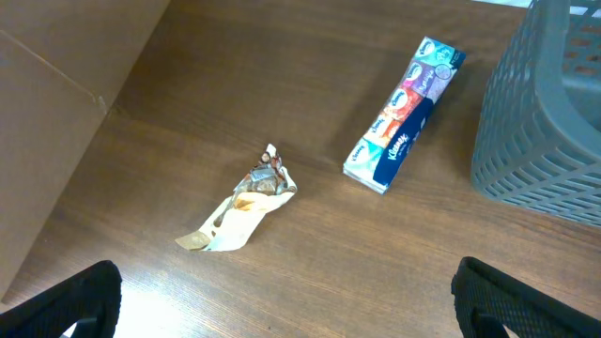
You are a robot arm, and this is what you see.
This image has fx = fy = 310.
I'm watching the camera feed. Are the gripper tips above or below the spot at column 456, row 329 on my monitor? above
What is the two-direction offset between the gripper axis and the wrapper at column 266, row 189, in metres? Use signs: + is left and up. 0.052, -0.152
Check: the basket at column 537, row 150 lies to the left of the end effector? no
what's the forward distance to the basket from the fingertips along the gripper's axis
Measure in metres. 0.176
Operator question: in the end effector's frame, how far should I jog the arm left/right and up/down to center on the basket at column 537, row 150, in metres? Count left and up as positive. -0.209, -0.030
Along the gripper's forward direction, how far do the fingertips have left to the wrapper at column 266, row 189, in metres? 0.321
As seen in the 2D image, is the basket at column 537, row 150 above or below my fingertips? above
